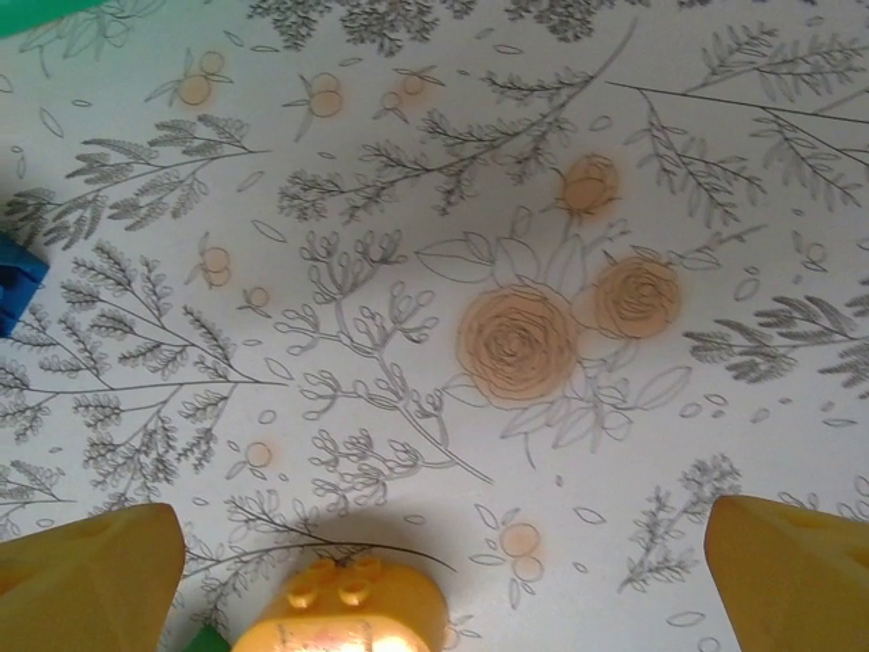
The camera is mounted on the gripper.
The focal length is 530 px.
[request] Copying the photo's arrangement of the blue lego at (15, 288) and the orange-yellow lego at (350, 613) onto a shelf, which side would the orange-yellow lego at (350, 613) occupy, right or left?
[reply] right
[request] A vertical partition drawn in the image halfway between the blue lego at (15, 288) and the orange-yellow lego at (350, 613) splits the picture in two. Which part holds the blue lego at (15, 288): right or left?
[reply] left
